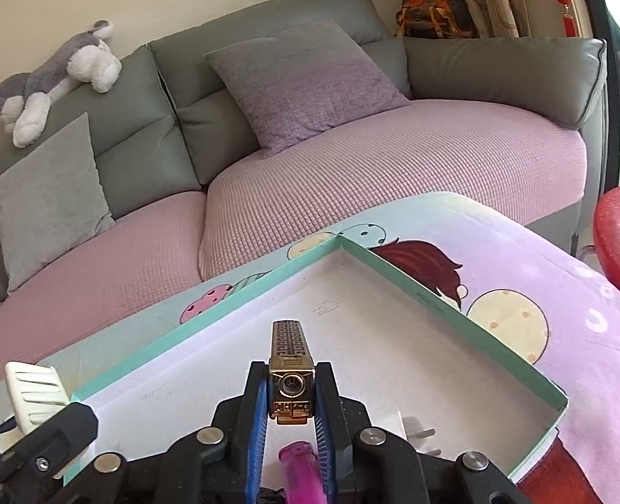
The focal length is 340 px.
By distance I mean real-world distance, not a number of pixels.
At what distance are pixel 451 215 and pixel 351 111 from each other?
0.541m

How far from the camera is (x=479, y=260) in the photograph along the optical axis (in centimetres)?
25.6

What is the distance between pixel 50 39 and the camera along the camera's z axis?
0.798 m

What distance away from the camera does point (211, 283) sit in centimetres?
37.4

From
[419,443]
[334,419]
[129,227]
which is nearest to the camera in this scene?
[334,419]

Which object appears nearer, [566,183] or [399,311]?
[399,311]

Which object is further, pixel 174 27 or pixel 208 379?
pixel 174 27

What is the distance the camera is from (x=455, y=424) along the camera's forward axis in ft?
0.512

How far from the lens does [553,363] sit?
0.158 meters

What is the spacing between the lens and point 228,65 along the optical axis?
2.574 ft

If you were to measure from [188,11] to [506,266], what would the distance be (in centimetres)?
126.6

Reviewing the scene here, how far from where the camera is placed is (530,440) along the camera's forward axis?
0.130 m

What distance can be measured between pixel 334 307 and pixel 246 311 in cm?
7.6

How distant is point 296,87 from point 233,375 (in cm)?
71.4

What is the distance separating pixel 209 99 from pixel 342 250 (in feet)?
2.608

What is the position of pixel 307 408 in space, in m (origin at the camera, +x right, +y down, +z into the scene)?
(0.000, 0.052, 0.104)

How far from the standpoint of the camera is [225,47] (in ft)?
2.658

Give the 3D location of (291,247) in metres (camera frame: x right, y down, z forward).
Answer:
(-0.021, -0.006, 0.382)

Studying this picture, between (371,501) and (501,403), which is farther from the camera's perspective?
(501,403)

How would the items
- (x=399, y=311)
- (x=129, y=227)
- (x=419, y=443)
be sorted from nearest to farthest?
(x=419, y=443) → (x=399, y=311) → (x=129, y=227)

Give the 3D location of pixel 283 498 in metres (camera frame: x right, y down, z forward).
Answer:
(-0.011, 0.117, 0.129)

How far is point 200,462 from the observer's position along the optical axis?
0.062 metres

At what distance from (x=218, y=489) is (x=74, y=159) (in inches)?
38.22
